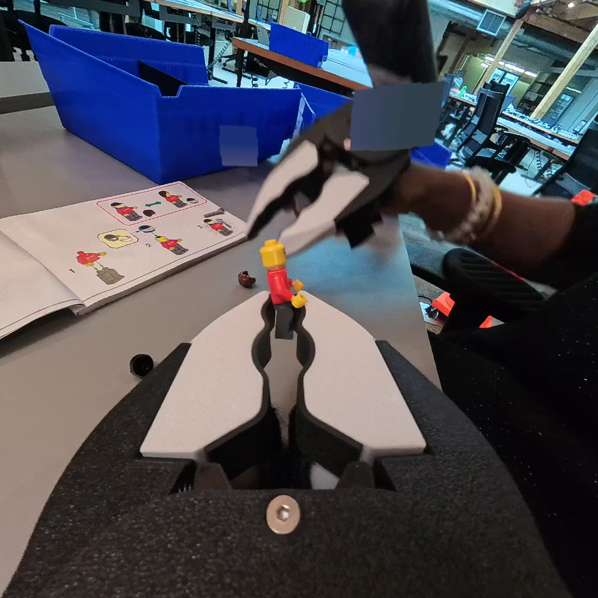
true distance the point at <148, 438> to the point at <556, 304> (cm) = 32.0
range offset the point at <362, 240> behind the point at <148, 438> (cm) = 19.4
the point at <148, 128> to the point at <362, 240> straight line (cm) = 25.4
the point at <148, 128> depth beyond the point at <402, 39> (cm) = 13.1
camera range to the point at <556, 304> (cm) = 25.7
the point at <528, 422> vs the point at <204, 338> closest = point at <204, 338>
